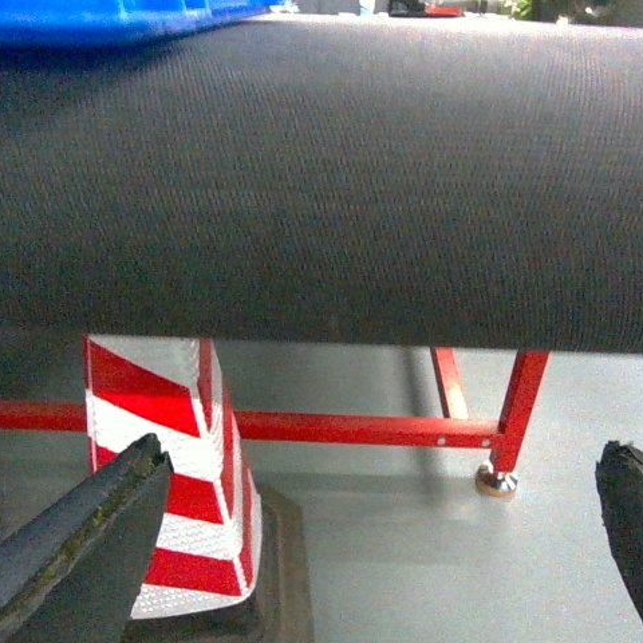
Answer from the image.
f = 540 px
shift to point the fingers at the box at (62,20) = 0.074 m left, then 0.071 m up
